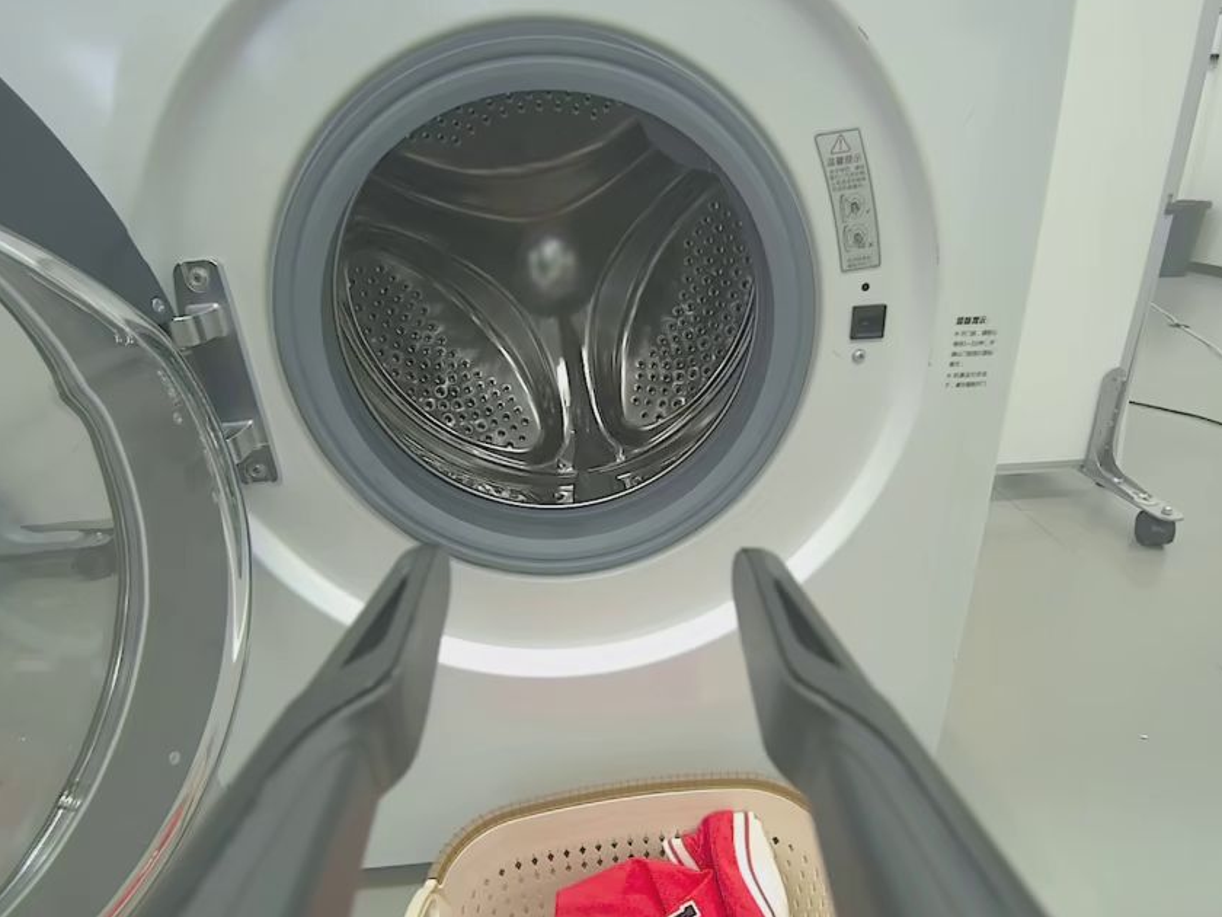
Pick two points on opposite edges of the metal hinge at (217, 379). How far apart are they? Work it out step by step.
Physical size ≈ 14.1 cm
Endpoints: (184, 262), (246, 482)
Apparent size = sqrt((246 - 184)^2 + (482 - 262)^2) = 229 px
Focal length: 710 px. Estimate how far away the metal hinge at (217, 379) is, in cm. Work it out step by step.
Depth = focal length * physical size / apparent size = 710 * 14.1 / 229 = 43.7 cm
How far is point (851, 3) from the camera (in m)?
0.366
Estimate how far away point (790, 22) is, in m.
0.373
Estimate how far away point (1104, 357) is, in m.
1.135
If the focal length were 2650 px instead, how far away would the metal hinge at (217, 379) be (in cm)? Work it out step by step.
Depth = focal length * physical size / apparent size = 2650 * 14.1 / 229 = 163.2 cm
